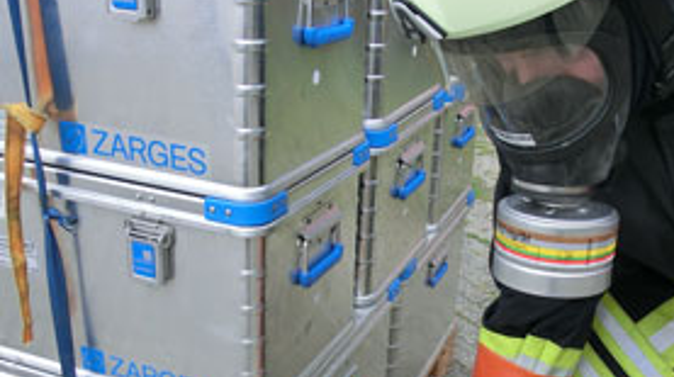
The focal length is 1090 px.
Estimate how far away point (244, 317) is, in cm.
119.8
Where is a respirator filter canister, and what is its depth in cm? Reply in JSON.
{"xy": [553, 246], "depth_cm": 105.3}
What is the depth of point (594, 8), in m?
0.949
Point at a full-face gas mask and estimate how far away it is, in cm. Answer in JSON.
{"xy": [553, 139], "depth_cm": 100.1}
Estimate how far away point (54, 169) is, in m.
1.203
